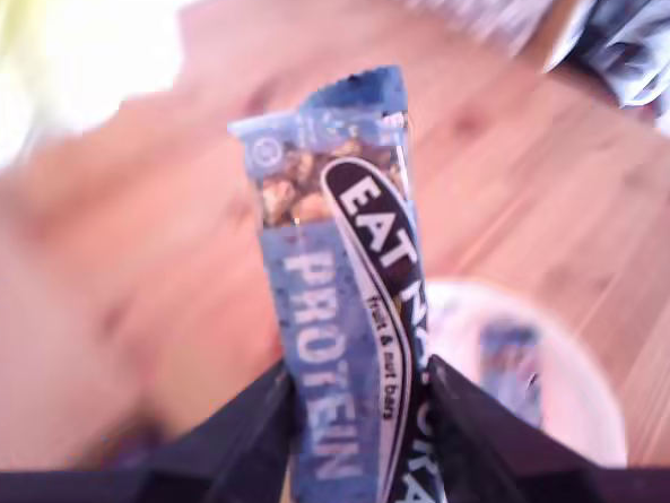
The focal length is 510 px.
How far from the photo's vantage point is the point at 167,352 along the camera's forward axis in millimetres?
383

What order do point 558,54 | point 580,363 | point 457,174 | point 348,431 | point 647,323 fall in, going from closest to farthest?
point 348,431 → point 580,363 → point 647,323 → point 457,174 → point 558,54

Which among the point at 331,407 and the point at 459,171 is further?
the point at 459,171

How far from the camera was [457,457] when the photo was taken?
0.10 meters

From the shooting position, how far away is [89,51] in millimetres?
495

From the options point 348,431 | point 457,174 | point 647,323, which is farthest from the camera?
point 457,174

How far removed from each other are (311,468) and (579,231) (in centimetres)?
43.3

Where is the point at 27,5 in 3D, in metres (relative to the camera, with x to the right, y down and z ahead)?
(-0.257, -0.206, 0.435)

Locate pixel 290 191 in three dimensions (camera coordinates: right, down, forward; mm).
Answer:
(-10, -13, 114)

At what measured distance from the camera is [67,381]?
14.42 inches

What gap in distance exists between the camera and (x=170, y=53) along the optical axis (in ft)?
1.86

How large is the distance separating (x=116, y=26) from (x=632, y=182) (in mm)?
540

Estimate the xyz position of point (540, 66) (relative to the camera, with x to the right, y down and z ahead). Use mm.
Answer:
(255, -229, 636)

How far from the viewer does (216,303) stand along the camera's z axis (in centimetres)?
41.0

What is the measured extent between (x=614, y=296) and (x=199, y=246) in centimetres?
35.7

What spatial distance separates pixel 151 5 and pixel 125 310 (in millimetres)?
313

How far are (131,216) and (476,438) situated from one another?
430 millimetres

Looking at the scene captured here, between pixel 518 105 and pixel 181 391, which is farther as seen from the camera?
pixel 518 105

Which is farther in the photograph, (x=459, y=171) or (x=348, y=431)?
(x=459, y=171)

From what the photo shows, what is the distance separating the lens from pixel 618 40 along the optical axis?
58.1cm

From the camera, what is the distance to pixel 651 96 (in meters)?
0.58

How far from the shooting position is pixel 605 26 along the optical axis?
1.920 ft

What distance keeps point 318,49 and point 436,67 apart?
0.480 ft
